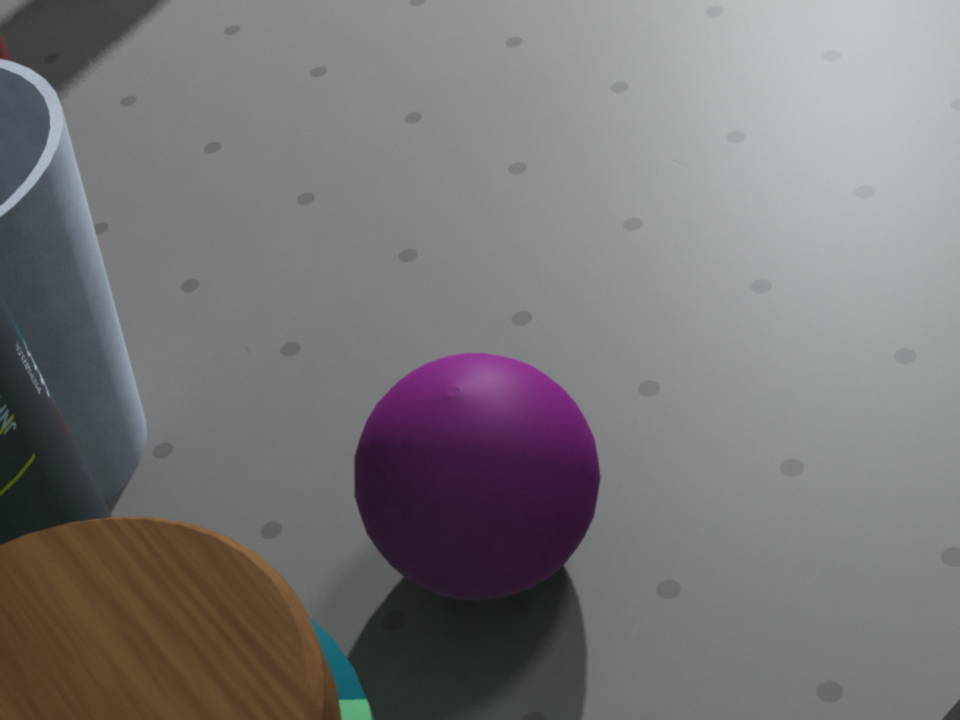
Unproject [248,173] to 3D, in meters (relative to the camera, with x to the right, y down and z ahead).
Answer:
(-0.072, -0.058, 0.560)

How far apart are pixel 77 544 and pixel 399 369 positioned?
0.217 metres

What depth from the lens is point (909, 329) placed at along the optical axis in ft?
1.517

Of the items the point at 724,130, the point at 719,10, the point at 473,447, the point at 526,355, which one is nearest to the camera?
the point at 473,447

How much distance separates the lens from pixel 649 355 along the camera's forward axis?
47.3 centimetres

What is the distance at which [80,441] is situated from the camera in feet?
1.478

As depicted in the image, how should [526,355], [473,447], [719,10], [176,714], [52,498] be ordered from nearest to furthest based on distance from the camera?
[176,714]
[52,498]
[473,447]
[526,355]
[719,10]

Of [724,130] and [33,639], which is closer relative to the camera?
[33,639]

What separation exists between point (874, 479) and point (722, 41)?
186 millimetres

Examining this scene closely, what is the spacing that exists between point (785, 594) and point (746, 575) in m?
0.011

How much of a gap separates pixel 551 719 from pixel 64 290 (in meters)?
0.150

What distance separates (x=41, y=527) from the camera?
0.362 meters

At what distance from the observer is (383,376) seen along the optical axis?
1.592 feet

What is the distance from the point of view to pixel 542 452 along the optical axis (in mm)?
392

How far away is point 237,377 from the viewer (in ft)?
1.625

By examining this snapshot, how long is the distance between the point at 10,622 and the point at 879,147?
325mm

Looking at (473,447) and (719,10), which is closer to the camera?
(473,447)

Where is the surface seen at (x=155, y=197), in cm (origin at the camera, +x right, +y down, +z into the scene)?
(-10.1, -5.1, 56.0)

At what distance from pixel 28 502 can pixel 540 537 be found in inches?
4.32

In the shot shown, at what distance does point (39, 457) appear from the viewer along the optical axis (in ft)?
1.173

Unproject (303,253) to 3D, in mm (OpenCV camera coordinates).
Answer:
(-52, -31, 528)

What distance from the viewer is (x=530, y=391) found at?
1.308 feet
